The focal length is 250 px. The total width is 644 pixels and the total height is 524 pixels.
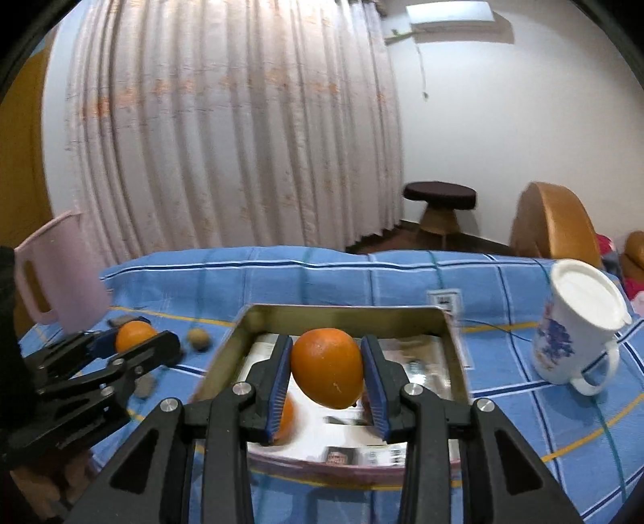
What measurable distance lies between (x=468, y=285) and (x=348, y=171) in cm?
166.4

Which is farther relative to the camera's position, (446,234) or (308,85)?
(446,234)

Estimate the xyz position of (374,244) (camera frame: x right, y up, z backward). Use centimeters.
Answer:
(43.1, 29.2, -211.6)

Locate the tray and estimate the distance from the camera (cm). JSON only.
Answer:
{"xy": [342, 312], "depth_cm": 24.0}

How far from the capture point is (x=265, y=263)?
0.999 ft

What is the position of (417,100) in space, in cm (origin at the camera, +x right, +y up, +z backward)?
(87.5, 165.4, -176.2)

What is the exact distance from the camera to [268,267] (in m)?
0.30

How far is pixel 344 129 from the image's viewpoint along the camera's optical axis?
5.092 ft

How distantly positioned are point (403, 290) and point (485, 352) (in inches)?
4.53

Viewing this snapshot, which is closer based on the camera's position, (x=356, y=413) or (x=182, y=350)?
(x=356, y=413)

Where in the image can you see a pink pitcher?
(60, 274)

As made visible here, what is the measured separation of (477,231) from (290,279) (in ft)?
7.77

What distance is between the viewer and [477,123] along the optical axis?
1.55 m

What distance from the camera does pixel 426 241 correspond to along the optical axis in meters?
1.88

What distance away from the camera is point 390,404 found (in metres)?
0.07

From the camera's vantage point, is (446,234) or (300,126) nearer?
(300,126)

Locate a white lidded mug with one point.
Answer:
(576, 327)

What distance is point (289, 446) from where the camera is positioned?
0.16 m

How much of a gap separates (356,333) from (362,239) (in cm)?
199.3

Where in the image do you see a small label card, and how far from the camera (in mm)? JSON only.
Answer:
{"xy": [445, 300], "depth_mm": 240}

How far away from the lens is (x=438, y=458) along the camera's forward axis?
44 mm
